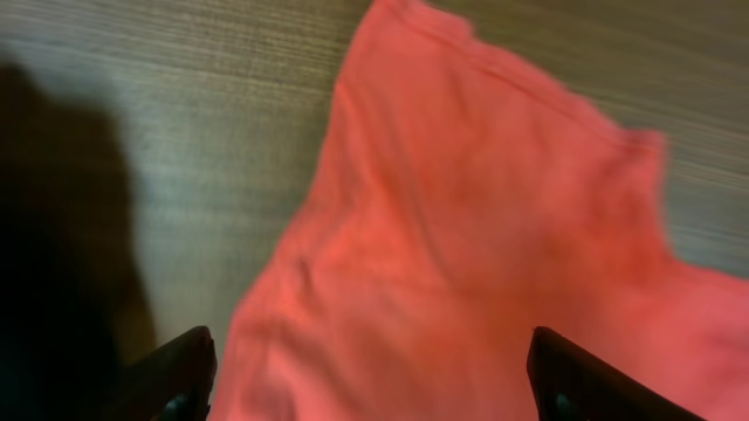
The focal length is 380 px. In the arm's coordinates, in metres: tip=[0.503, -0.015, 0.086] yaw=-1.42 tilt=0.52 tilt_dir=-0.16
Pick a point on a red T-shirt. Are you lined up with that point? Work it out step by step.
Red T-shirt: pixel (469, 234)
Where the gripper would land: (339, 285)
Error right in the image ≈ 0.070 m
Error up in the image ≈ 0.026 m
Image right, in the arm's axes = (cos(yaw), sin(yaw)) = (cos(-1.42), sin(-1.42)) = (0.150, -0.989)
Image up, in the arm's axes = (-sin(yaw), cos(yaw)) = (0.989, 0.150)
Move = error right × image right + error up × image up = 0.070 × (0.150, -0.989) + 0.026 × (0.989, 0.150) = (0.036, -0.065) m
Target = tip + move = (0.503, -0.015) + (0.036, -0.065) = (0.539, -0.080) m
Distance to move = √(0.036² + (-0.065)²) = 0.074 m
Lined up (within 0.02 m)? 0.074 ≥ 0.02, so no
